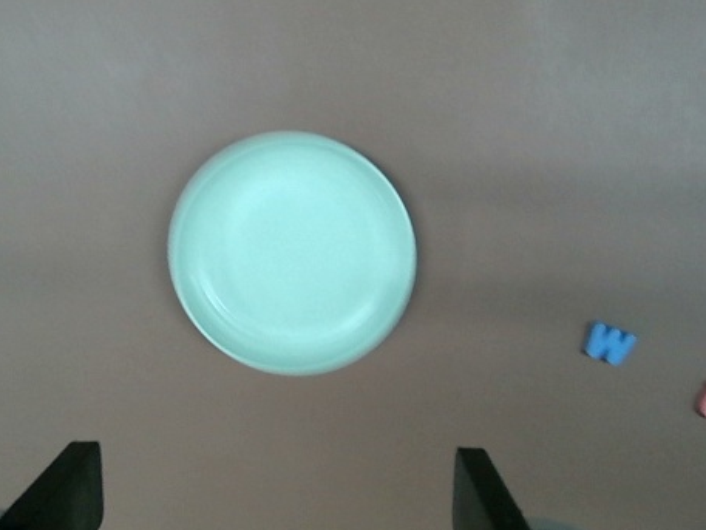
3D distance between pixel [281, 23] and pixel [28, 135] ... 22.8 centimetres
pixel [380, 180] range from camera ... 47.6 centimetres
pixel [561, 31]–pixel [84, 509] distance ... 48.5 centimetres
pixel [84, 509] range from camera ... 13.7 centimetres
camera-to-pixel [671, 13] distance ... 48.8 centimetres
